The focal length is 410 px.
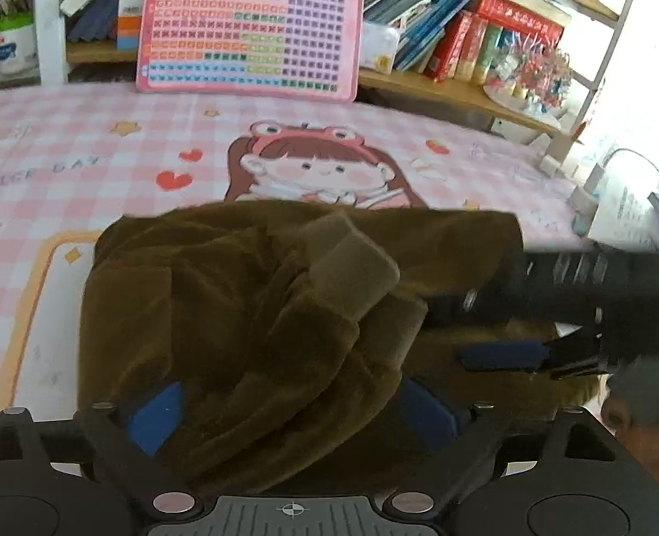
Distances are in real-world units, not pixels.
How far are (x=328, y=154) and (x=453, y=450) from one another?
409 mm

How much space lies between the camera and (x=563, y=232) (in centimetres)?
48.2

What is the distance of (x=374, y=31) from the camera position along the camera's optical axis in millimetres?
570

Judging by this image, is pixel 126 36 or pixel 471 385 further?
pixel 126 36

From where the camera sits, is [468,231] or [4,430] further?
[468,231]

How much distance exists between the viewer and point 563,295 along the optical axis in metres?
0.125

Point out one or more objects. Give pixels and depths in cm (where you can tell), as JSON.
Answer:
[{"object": "pink keyboard toy", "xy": [247, 25], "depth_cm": 48.9}, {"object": "pink checked cartoon mat", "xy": [20, 171], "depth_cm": 31.6}, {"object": "ribbed cuff", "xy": [350, 262]}]

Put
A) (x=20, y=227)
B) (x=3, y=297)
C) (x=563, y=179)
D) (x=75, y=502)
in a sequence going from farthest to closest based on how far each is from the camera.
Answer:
1. (x=563, y=179)
2. (x=20, y=227)
3. (x=3, y=297)
4. (x=75, y=502)

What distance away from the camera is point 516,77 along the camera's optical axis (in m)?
0.641

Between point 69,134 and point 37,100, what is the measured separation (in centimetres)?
14.4

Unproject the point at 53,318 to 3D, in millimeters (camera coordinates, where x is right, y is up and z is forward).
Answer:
(-180, -32, 222)

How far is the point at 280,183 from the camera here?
0.386 metres

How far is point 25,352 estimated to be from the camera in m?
0.199

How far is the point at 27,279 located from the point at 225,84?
15.14 inches

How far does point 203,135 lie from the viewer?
0.422 m

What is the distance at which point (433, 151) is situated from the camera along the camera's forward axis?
53.5cm

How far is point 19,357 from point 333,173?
33.7 centimetres

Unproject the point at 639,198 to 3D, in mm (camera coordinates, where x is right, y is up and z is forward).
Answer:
(480, 111, 489)
